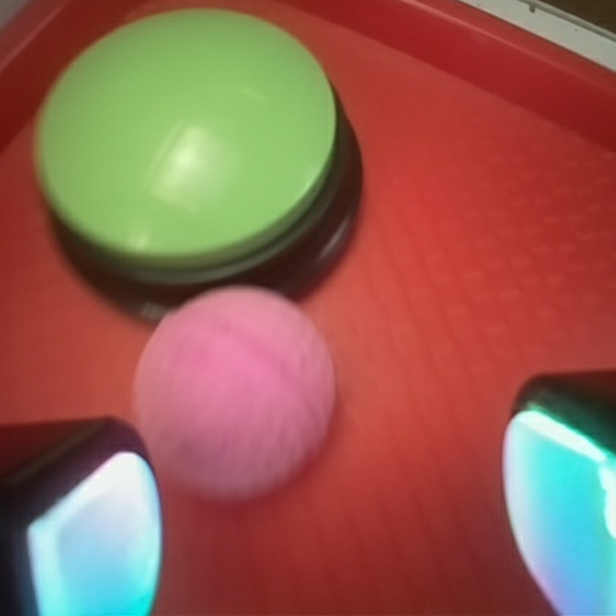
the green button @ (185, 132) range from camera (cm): 10.8
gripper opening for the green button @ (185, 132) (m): 0.072
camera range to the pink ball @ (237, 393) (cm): 9.4
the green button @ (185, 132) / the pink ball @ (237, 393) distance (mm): 60
